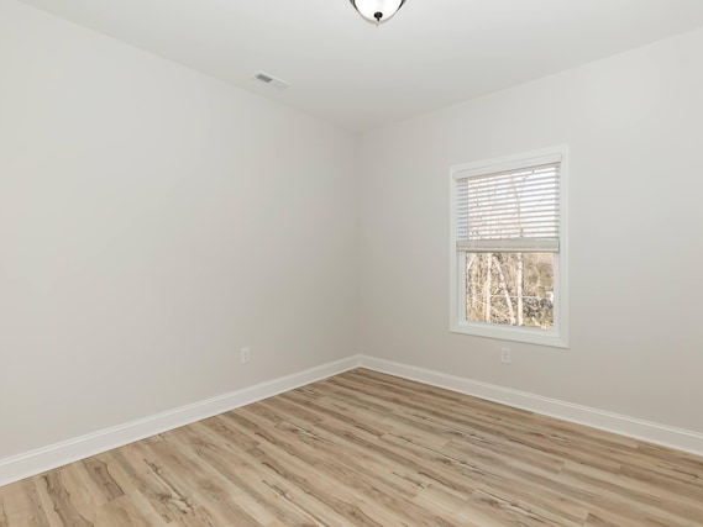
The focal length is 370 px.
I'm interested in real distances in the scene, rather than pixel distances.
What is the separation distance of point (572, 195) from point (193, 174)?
2.97 m

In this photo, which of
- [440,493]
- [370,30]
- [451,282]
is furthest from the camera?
[451,282]

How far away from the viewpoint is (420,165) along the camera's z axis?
3.81 meters

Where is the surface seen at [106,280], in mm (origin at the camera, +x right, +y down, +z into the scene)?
(-1638, 116, 2498)

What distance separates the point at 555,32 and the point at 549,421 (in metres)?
2.78

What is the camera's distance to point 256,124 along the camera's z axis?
11.0ft

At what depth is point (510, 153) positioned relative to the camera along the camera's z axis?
125 inches

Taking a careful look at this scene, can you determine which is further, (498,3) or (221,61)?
(221,61)

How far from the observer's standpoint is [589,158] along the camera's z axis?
2787 millimetres

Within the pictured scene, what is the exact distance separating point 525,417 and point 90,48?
4.08 meters

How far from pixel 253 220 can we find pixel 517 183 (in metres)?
2.34

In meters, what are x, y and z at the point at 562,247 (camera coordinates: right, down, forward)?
(1.67, -0.13, 2.92)

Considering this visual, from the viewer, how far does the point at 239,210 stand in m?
3.24

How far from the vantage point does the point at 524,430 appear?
2.72 meters

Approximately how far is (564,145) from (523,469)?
7.74 ft

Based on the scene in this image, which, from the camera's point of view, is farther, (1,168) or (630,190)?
(630,190)

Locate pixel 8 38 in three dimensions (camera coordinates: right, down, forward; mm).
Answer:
(-1955, -1281, 2126)

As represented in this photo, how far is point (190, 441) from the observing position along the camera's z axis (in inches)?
102

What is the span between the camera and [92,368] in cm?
244

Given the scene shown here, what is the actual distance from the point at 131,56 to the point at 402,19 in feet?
6.17

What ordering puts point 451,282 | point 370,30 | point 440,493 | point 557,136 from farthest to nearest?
point 451,282 > point 557,136 > point 370,30 > point 440,493

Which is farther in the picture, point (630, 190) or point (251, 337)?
point (251, 337)

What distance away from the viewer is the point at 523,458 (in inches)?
92.0
